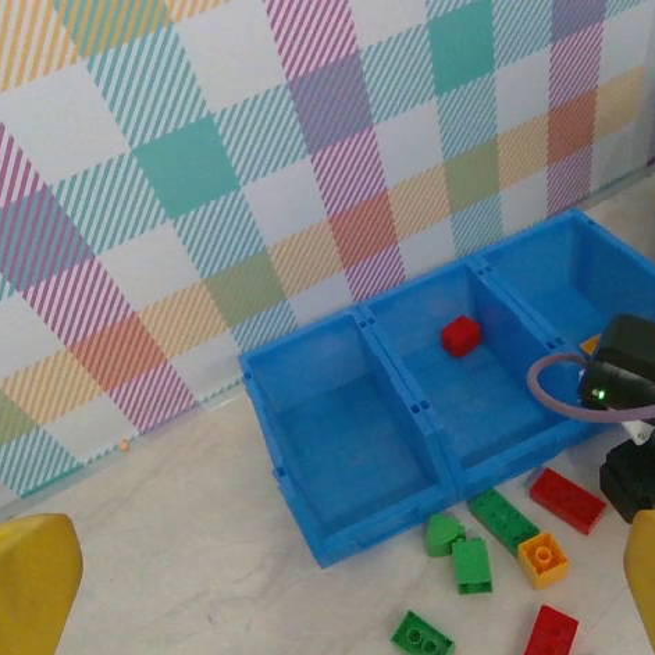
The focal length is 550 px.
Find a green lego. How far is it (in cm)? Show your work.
Pixel: (498, 515)
Edges: (478, 495), (524, 540)
Apparent size = √((524 - 478)² + (540 - 495)²) = 64 px
Real size ≈ 6.0 cm
Distance = focal length · real size / apparent size = 550 · 6.0 / 64 = 51.6 cm
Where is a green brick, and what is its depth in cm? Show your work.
Pixel: (470, 552)
Edges: (455, 569), (488, 564)
Apparent size = √((488 - 455)² + (569 - 564)²) = 33 px
Real size ≈ 3.1 cm
Distance = focal length · real size / apparent size = 550 · 3.1 / 33 = 51.7 cm
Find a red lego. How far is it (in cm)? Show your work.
Pixel: (569, 501)
Edges: (557, 514), (576, 485)
Apparent size = √((576 - 557)² + (514 - 485)²) = 35 px
Real size ≈ 3.5 cm
Distance = focal length · real size / apparent size = 550 · 3.5 / 35 = 55.0 cm
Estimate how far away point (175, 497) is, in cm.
66.0
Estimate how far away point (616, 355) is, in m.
0.373
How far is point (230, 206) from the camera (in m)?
0.626
